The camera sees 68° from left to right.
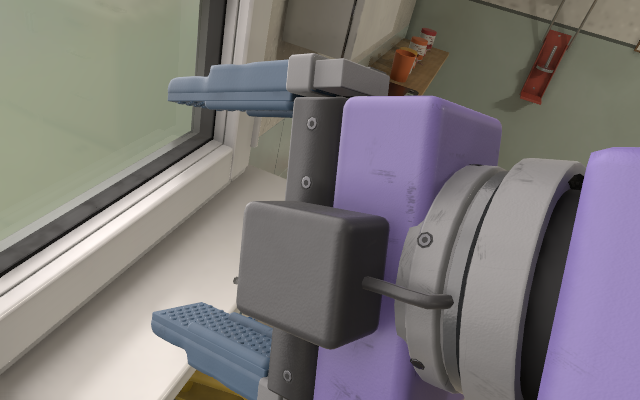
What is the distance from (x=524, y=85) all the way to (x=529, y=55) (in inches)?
5.48

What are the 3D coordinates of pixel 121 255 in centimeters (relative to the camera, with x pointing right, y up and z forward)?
(-22.3, -6.2, 53.2)

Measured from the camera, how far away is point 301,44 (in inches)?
37.60

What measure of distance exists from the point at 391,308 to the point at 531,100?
239.4cm

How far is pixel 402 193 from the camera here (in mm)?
122

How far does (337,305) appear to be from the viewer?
0.11 meters

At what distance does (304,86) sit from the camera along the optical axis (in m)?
0.15

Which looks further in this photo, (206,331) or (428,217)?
(206,331)

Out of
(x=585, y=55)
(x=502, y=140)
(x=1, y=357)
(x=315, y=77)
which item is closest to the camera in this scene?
(x=315, y=77)

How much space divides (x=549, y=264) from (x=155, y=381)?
47.4cm

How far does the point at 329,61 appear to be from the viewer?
15.1 cm

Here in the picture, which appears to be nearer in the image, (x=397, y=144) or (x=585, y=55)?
(x=397, y=144)

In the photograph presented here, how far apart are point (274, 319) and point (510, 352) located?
0.06 meters

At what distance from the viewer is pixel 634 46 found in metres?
2.09

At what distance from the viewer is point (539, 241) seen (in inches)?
3.81

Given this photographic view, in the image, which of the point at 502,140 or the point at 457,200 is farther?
the point at 502,140

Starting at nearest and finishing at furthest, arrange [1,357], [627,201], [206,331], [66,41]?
1. [627,201]
2. [206,331]
3. [1,357]
4. [66,41]

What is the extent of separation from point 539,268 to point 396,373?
4.7 centimetres

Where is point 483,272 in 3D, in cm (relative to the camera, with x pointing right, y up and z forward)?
(3.4, -1.5, 10.0)

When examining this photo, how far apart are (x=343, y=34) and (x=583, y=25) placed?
5.642 ft

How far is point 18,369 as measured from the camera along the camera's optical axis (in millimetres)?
464

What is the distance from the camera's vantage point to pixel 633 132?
88.42 inches

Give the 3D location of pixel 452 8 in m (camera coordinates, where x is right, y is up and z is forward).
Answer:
(0.638, 0.922, 2.281)
